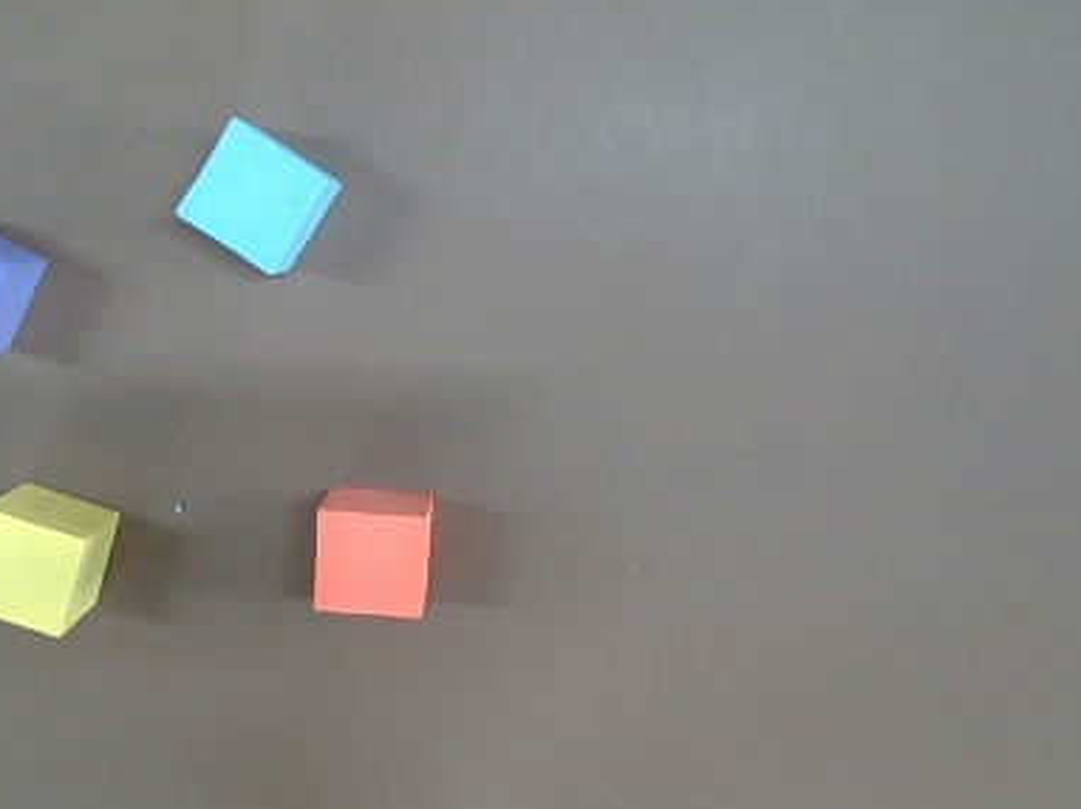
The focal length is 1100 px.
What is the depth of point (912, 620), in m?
0.695
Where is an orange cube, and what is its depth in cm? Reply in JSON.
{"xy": [374, 536], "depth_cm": 61.8}
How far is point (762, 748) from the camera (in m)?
0.712
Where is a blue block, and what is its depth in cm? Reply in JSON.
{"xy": [261, 199], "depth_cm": 57.4}
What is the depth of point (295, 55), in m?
0.615
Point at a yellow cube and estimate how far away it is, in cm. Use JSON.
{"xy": [41, 538], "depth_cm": 61.2}
